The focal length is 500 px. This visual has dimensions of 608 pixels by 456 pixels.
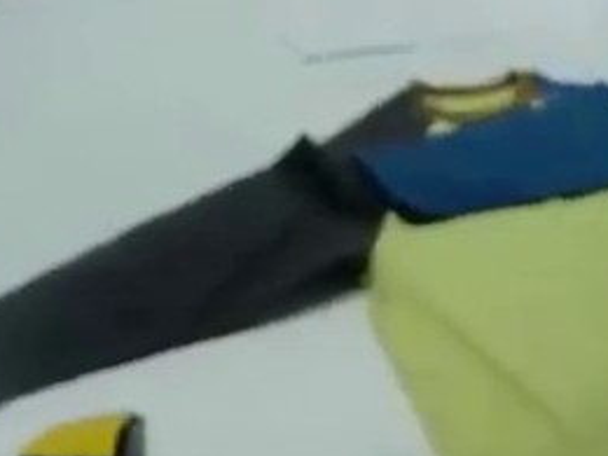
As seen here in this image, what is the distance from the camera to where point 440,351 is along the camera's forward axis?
0.284m

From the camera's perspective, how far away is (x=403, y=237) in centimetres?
34.3

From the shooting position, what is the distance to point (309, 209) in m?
0.372

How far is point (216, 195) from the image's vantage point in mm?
389

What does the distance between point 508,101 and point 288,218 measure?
253 mm

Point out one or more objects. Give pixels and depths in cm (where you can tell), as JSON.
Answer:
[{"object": "white round table", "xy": [97, 61], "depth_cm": 56.7}, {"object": "brown-and-yellow collar", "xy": [478, 92], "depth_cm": 46.1}, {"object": "yellow body panel", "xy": [602, 342], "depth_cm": 27.2}, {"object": "dark grey sleeve", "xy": [157, 277], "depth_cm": 33.9}, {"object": "blue chest band", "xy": [532, 143]}]

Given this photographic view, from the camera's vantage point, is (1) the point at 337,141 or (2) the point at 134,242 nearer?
(2) the point at 134,242

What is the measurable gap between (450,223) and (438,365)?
0.376ft

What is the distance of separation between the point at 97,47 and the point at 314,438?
0.566 meters

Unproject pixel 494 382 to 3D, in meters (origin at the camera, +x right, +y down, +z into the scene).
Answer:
(0.109, 0.092, 0.266)

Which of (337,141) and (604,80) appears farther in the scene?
(604,80)

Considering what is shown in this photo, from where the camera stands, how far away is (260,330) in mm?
308

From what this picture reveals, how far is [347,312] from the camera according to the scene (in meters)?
0.312

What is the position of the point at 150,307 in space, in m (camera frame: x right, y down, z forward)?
(-0.105, 0.053, 0.322)

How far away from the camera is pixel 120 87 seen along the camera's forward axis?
51.7 centimetres

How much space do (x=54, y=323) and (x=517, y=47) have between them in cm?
56.3

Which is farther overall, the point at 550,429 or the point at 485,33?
the point at 485,33

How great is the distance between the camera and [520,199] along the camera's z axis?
0.357 m
